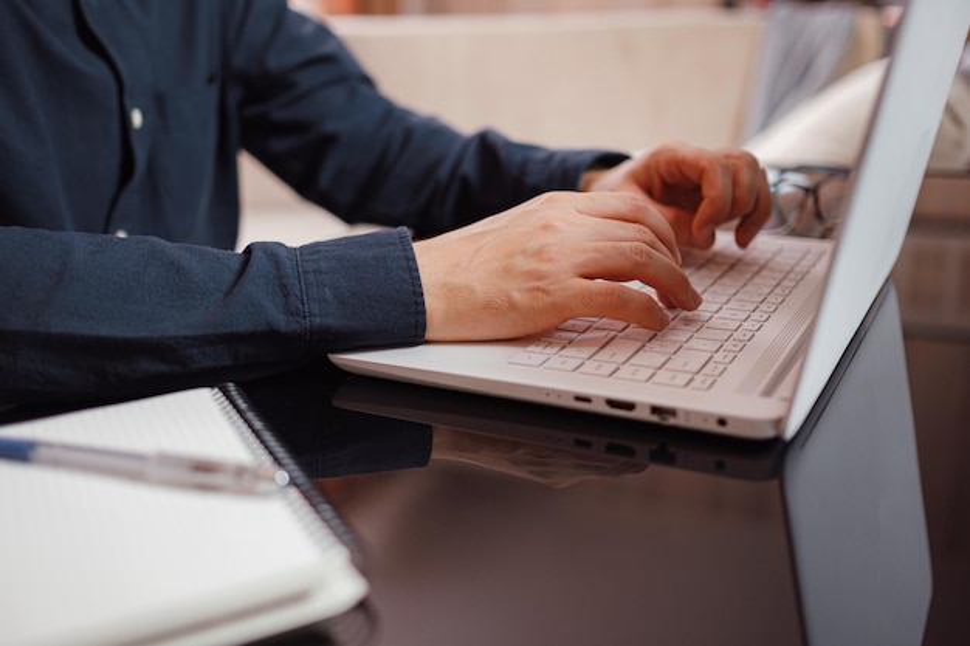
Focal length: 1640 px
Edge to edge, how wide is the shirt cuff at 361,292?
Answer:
6.9 cm.
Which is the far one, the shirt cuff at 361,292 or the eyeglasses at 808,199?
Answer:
The eyeglasses.
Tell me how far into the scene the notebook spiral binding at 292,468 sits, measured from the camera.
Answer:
76.4 cm.
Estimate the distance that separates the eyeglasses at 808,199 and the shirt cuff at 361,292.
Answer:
57.2 cm.
